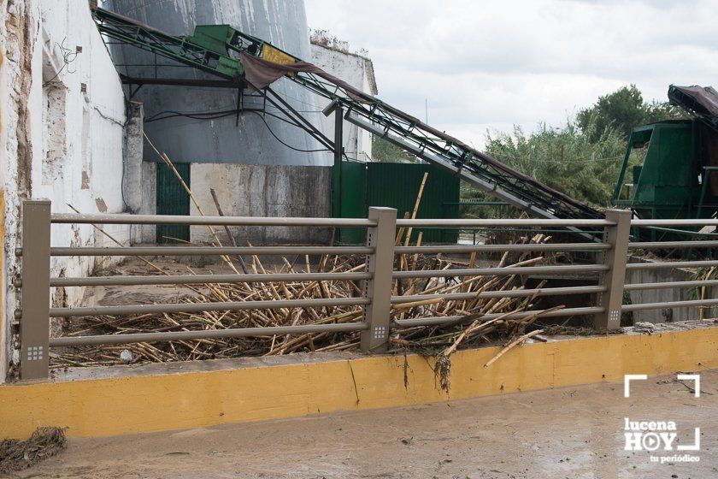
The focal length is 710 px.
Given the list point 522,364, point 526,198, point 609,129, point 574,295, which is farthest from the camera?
point 609,129

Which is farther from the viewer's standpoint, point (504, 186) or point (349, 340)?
point (504, 186)

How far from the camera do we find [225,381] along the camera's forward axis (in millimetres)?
4848

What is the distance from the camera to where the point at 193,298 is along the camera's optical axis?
739 centimetres

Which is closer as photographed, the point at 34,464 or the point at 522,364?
the point at 34,464

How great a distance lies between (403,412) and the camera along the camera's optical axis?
5340 mm

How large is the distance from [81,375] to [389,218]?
2367 millimetres

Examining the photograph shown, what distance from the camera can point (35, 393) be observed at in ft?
14.1

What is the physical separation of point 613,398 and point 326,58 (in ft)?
98.9

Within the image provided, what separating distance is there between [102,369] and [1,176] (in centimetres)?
139

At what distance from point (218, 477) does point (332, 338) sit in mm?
1924

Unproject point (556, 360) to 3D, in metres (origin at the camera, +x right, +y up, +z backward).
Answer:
(1.68, -1.03, -6.07)

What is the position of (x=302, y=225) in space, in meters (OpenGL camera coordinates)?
(-0.40, 0.10, -5.01)

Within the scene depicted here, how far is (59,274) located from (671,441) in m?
6.66

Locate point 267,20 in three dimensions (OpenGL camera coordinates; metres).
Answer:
(-2.89, 6.86, -22.31)

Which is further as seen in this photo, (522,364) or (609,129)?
(609,129)

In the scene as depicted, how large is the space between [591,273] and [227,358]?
43.4ft

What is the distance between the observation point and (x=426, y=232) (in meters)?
20.3

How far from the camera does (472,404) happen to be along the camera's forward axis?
18.4 feet

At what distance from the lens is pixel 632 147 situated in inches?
772

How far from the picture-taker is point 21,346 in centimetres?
429

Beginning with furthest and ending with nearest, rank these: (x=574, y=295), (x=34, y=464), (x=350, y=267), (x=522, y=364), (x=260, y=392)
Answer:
(x=574, y=295), (x=350, y=267), (x=522, y=364), (x=260, y=392), (x=34, y=464)

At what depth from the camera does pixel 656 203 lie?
18125 mm
